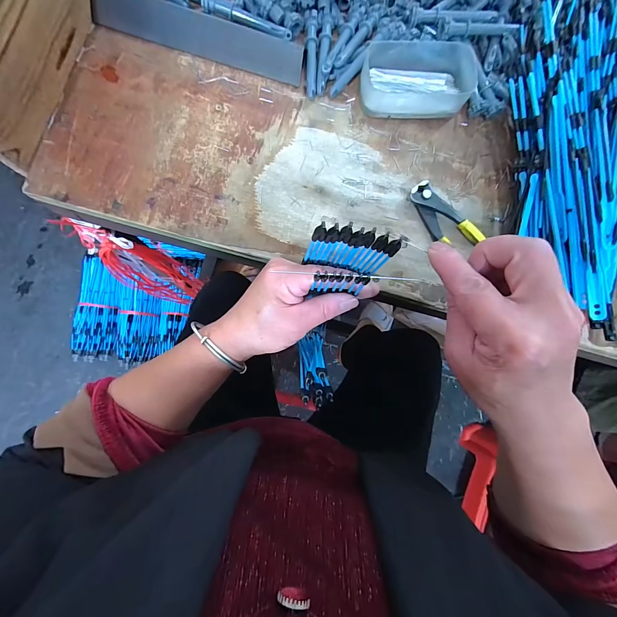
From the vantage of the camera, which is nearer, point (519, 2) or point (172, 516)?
point (172, 516)

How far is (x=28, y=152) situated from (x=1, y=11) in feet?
0.349

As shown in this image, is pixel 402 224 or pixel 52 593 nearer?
pixel 52 593

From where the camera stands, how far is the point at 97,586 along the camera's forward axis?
0.126 meters

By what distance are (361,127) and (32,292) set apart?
1214 mm

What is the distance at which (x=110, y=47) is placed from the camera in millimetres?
346

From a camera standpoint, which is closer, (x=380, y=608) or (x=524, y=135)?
(x=380, y=608)

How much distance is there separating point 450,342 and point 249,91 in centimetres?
34.2

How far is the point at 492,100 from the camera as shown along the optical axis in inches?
14.14

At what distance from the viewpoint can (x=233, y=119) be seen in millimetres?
347

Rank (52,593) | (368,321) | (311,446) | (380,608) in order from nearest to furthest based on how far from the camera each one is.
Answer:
(52,593) → (380,608) → (311,446) → (368,321)

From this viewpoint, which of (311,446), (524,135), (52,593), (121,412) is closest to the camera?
(52,593)

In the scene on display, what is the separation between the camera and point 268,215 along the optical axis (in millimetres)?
335

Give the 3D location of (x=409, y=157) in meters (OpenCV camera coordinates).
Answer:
(0.114, -0.171, 0.361)

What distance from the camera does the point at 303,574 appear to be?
0.514ft

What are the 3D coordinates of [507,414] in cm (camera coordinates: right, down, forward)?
(11.4, 6.1, 18.3)

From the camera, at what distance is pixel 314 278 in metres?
0.240

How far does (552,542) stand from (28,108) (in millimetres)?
560

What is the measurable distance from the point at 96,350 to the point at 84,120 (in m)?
0.824

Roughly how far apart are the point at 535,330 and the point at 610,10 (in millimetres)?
424

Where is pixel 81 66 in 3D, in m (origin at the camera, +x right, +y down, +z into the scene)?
(-0.243, -0.259, 0.342)

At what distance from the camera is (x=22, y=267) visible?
106.9cm

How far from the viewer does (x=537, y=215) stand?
0.324 meters
